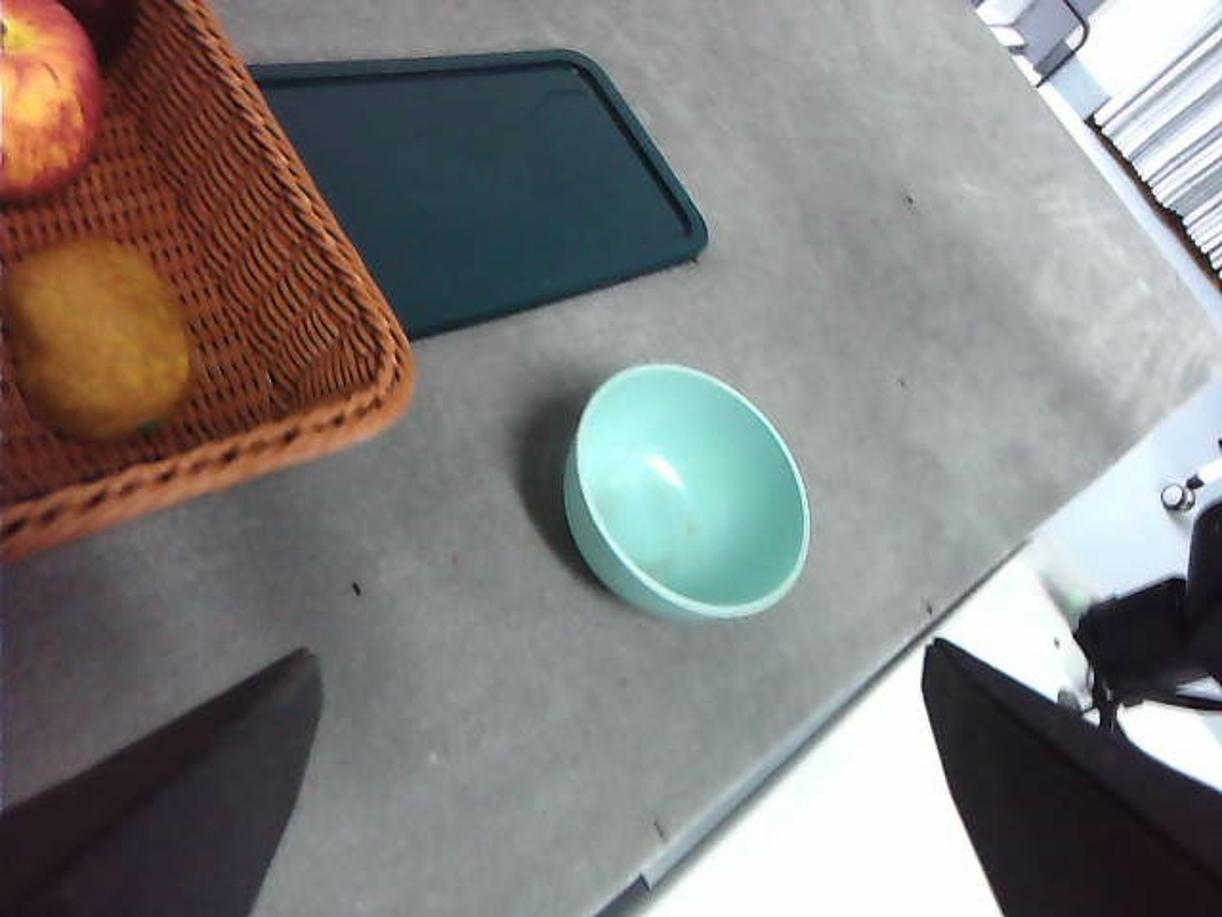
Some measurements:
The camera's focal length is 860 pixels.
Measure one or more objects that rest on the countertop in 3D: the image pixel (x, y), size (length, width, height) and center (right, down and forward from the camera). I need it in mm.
- mint green bowl: [682, 497]; [117, 114, 55]; [27, 24, 403] mm

